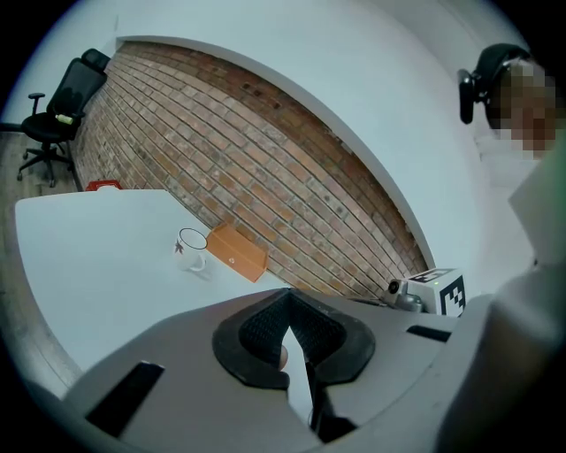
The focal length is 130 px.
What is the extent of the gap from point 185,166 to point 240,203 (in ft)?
1.03

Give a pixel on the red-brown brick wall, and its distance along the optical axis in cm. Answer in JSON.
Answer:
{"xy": [264, 194], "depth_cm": 54.6}

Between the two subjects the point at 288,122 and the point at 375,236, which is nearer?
the point at 288,122

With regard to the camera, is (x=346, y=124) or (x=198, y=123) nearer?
(x=346, y=124)

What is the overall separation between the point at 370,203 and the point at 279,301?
0.67 meters

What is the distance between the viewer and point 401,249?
0.67 metres

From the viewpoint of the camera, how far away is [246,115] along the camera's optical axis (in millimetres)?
469

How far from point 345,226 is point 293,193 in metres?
0.29

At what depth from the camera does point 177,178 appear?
49.6cm

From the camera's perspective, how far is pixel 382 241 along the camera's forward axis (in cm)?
64.1

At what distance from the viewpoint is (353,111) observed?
368 mm

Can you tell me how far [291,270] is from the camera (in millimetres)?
626

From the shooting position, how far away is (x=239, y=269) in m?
0.45

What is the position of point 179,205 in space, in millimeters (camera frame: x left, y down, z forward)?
(472, -88, 500)

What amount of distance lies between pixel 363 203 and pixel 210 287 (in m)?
0.70

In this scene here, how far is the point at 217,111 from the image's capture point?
452 mm

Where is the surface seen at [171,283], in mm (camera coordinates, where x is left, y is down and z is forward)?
(261, 133, 236)

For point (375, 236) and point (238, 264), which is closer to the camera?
point (238, 264)
